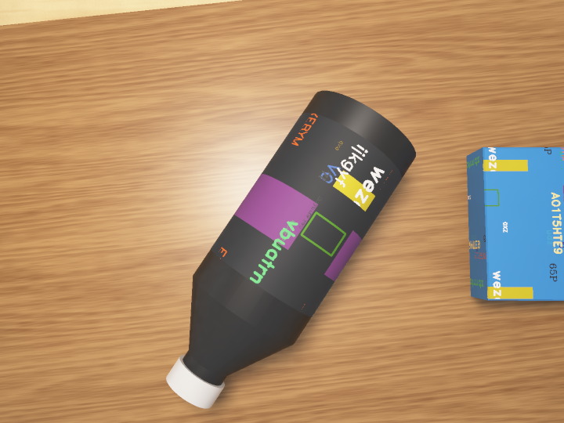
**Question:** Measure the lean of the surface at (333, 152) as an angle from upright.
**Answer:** 81 deg

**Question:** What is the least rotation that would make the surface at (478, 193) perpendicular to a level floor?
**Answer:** 0 deg

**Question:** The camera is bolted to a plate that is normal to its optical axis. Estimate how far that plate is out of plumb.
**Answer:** 85 deg

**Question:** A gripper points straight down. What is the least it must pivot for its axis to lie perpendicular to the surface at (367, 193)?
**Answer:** 38 deg

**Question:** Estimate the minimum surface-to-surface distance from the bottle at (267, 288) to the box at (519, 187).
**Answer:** 4 centimetres

